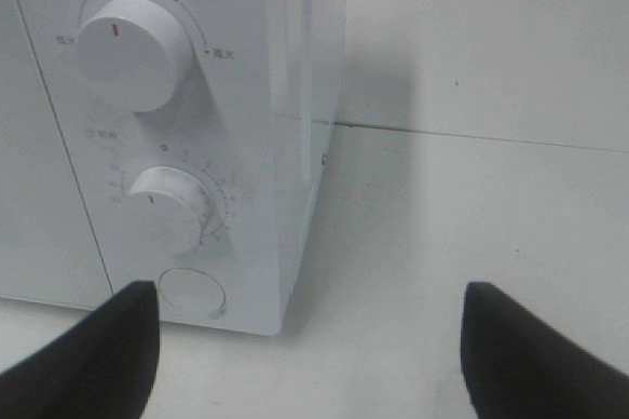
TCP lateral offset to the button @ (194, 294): 6 centimetres to the left
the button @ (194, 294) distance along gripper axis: 14 centimetres
